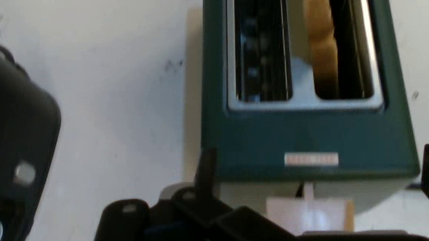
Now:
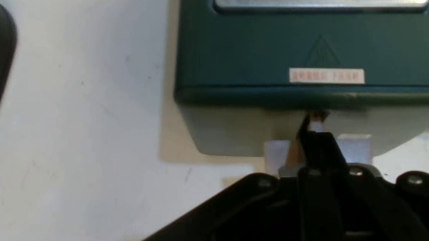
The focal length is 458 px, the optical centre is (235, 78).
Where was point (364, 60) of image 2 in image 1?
[338, 146]
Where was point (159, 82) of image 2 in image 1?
[178, 153]
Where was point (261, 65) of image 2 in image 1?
[264, 151]
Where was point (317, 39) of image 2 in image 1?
[303, 132]
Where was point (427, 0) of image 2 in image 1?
[381, 102]
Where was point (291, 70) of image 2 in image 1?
[285, 154]
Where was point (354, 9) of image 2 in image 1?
[330, 109]
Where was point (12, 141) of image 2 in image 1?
[56, 207]
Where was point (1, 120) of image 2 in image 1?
[47, 189]
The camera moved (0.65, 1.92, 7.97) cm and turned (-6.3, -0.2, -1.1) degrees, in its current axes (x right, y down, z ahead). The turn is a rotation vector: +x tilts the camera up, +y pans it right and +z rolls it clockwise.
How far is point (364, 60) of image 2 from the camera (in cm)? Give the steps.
In image 1: (338, 146)
Lens distortion: small
Without the rotation = (338, 146) rotated by (6.3, 0.2, 1.1) degrees = (338, 97)
Disparity in y = 97 - 60 = 37 px
Pixels from centre = 97 - 78 = 19 px
Depth = (focal length · move down - pixels from centre · move ahead) / disparity = (458 · 1.92 - 19 · 7.97) / 37 = (879.36 - 151.43) / 37 = 727.93 / 37 = 19.7 cm
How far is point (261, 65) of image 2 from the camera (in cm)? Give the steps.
In image 1: (264, 151)
Lens distortion: small
Without the rotation = (264, 151) rotated by (6.3, 0.2, 1.1) degrees = (264, 101)
Disparity in y = 101 - 65 = 36 px
Pixels from centre = 101 - 78 = 23 px
Depth = (focal length · move down - pixels from centre · move ahead) / disparity = (458 · 1.92 - 23 · 7.97) / 36 = (879.36 - 183.31) / 36 = 696.05 / 36 = 19.3 cm
